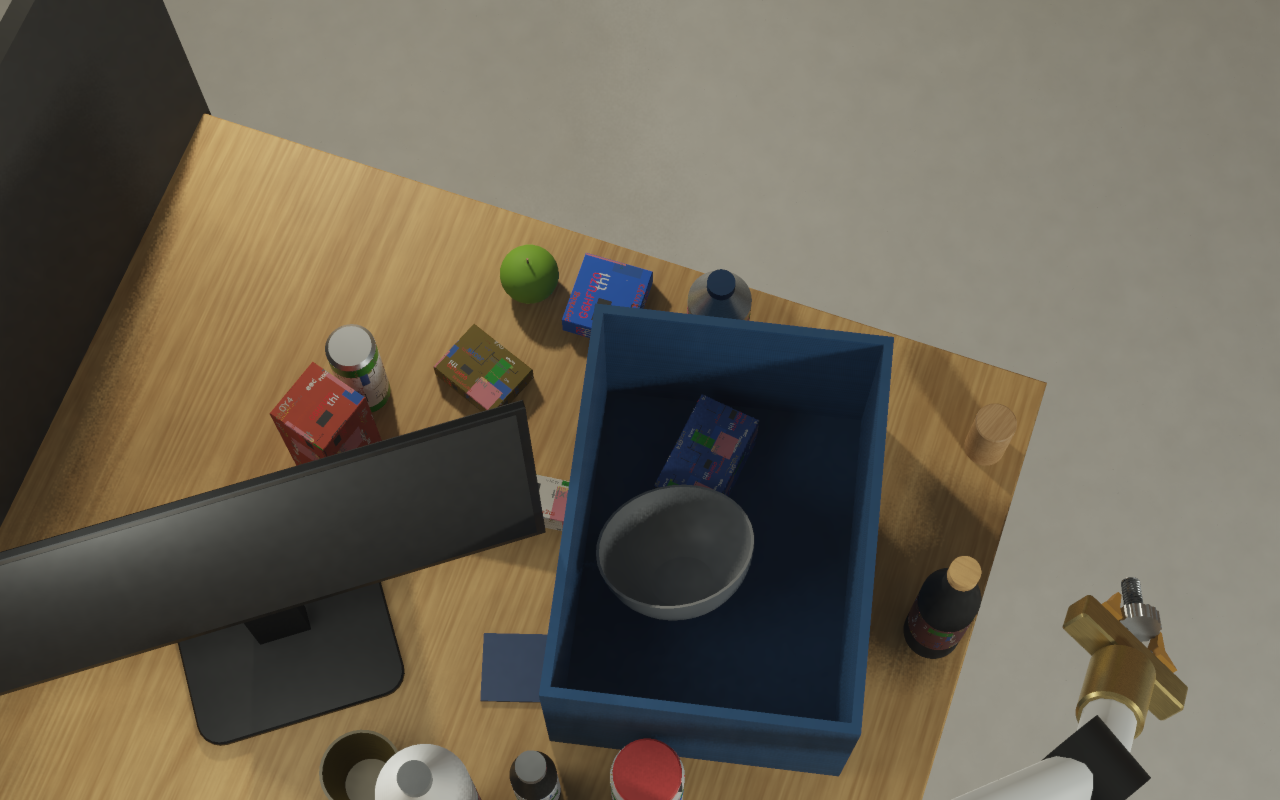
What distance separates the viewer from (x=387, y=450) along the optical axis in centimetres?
161.6

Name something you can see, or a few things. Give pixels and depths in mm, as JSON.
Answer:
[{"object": "tile", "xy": [512, 667], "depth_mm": 2038}, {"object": "box", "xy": [711, 448], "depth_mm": 2049}]

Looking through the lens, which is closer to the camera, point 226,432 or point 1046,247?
point 226,432

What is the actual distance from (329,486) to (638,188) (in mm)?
1540

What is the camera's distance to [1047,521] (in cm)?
291.2

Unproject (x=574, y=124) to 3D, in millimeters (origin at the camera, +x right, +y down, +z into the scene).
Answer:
(-106, -446, 3153)

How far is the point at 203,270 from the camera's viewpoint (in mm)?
2206

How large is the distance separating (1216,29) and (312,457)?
190.3cm

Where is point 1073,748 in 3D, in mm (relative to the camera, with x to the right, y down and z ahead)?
(393, 316, 1767)

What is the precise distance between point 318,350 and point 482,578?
1.064ft

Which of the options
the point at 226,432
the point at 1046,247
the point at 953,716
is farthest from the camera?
the point at 1046,247

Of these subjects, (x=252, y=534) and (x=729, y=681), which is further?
(x=729, y=681)

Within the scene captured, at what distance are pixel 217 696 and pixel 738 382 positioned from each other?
63.6cm

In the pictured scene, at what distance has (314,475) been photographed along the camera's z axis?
5.301 feet

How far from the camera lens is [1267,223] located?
3.09 meters

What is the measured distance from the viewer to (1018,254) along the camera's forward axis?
3068 mm

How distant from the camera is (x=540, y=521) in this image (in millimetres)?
1918

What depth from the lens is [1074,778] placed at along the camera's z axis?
1.75 meters
